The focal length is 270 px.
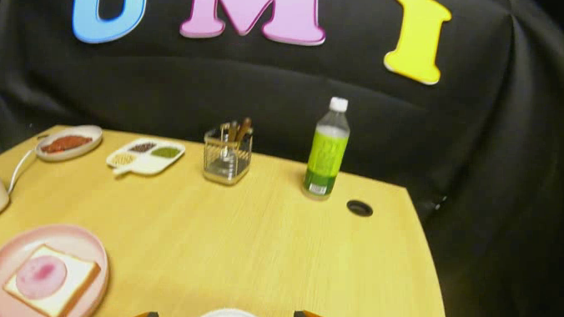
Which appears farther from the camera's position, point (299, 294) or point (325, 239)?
point (325, 239)

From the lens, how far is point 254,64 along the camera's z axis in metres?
0.653

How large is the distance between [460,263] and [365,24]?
0.822 metres

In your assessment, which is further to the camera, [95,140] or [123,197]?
[95,140]

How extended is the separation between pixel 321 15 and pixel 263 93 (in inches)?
11.28

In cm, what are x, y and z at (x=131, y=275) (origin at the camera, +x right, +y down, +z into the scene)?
(-18.5, 16.3, 27.2)

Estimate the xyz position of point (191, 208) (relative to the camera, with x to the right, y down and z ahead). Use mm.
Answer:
(-150, 94, 429)

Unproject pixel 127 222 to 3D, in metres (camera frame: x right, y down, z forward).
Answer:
(-0.242, 0.109, 0.368)

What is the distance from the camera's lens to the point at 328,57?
0.634 meters

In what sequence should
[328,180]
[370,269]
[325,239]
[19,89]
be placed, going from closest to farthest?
1. [370,269]
2. [325,239]
3. [328,180]
4. [19,89]

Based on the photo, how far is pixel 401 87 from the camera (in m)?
0.656

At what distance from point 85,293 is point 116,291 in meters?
0.040

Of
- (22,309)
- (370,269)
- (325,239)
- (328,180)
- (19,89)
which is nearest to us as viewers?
(22,309)

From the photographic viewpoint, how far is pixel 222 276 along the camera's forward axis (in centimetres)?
30.1

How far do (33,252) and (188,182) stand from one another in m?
0.324

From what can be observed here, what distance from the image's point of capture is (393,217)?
0.487 metres

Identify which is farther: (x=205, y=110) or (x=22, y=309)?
(x=205, y=110)

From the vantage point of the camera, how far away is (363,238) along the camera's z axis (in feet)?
1.362

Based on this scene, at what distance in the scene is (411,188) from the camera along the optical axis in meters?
0.793

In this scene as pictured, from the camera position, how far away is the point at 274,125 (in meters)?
0.722

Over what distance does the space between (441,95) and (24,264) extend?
973 mm

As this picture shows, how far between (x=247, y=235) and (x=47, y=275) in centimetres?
29.0

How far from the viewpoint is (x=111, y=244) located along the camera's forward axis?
0.315 metres
